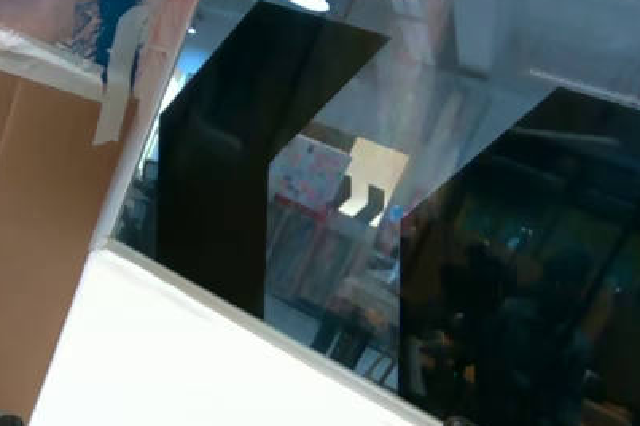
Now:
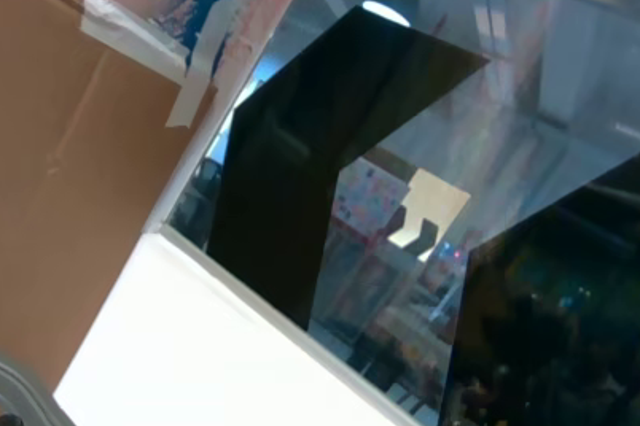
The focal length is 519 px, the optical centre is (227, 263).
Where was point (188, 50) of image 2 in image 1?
[102, 67]
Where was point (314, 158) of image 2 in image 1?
[247, 149]
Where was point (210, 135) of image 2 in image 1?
[140, 144]
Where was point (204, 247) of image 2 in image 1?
[153, 255]
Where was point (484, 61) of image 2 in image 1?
[388, 37]
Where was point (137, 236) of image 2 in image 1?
[85, 255]
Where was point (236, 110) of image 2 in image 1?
[161, 116]
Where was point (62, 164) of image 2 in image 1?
out of view
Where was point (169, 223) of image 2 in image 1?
[114, 237]
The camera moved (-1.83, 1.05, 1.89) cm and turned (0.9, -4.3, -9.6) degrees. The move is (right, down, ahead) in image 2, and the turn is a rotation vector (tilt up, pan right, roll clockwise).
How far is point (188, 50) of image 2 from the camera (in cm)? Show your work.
Same point in image 1: (102, 67)
Lens distortion: small
Without the rotation = (102, 67) rotated by (-0.9, 4.3, 9.6) degrees = (176, 64)
Disparity in y = 64 - 50 = 14 px
Pixels from centre = 64 - 263 = -199 px
Depth = (focal length × move down - pixels from centre × move ahead) / disparity = (519 × 1.05 - (-199) × 1.89) / 14 = (544.95 - (-376.11)) / 14 = 921.06 / 14 = 65.8 cm
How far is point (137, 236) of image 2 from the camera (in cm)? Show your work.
Same point in image 1: (85, 255)
Lens distortion: small
Without the rotation = (85, 255) rotated by (-0.9, 4.3, 9.6) degrees = (129, 243)
Disparity in x = 129 - 137 = -8 px, too small to triangulate
Estimated depth ≈ 80.5 cm
